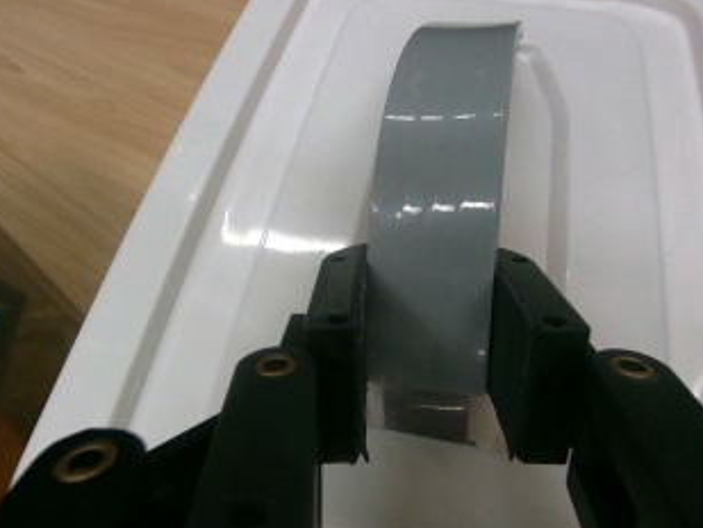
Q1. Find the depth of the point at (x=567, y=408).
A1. 7.4 centimeters

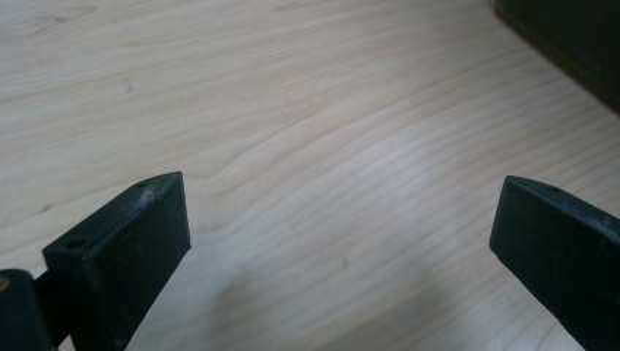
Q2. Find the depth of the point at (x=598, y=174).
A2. 13.3 centimeters

